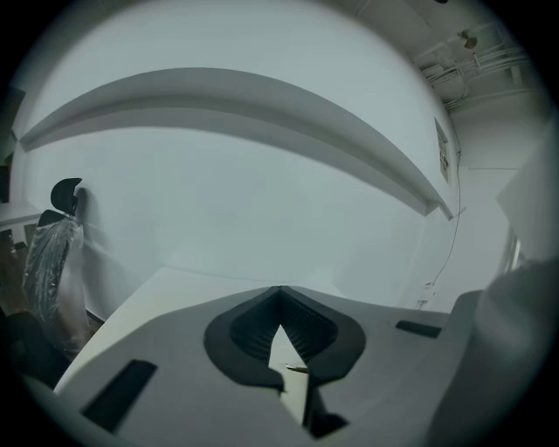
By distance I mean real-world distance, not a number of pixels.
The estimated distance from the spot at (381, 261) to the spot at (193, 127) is 123.8 cm.
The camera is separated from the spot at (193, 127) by 38.5 cm.
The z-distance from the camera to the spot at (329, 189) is 55.3 cm.
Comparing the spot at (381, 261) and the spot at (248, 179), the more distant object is the spot at (381, 261).
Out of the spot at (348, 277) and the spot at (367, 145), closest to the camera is the spot at (367, 145).
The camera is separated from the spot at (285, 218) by 52.8 cm.
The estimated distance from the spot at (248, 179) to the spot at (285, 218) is 20.8 cm.
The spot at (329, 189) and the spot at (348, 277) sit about 51.0 cm from each other.
